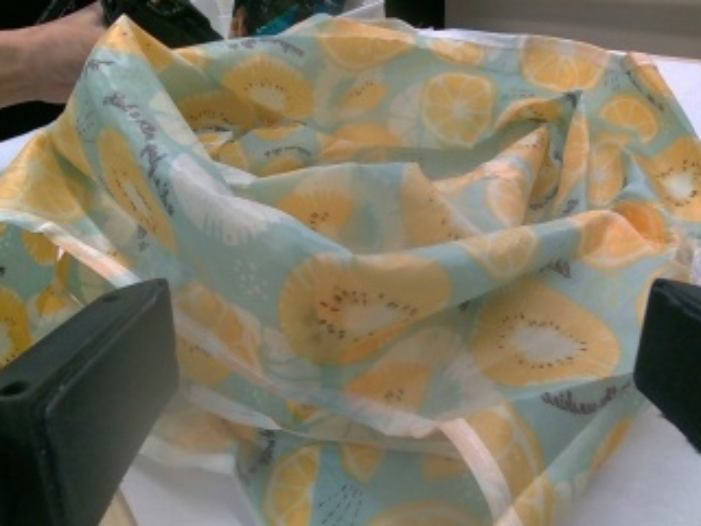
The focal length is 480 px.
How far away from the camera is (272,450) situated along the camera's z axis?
0.168 metres

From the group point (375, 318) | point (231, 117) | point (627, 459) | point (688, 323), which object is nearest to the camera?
point (688, 323)

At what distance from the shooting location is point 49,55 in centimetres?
36.0

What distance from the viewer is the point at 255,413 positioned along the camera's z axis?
0.160m

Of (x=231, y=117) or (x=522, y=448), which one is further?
(x=231, y=117)

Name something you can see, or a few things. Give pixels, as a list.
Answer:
- cloth (391, 250)

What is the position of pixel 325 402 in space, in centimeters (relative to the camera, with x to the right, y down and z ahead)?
(-0.7, 4.2, 14.3)

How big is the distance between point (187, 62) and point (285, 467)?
20.5cm

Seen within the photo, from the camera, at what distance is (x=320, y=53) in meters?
0.284

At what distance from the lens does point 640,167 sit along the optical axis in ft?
0.711

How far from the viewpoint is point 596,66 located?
0.255 meters

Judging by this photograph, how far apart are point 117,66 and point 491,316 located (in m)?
0.159

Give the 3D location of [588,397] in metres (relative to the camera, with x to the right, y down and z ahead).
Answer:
(0.070, 0.040, 0.139)

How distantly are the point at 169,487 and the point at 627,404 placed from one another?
170 mm

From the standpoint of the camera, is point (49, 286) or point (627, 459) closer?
point (627, 459)

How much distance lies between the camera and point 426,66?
0.290 meters

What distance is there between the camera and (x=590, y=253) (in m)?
0.174

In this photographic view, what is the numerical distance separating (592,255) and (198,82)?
0.702 feet
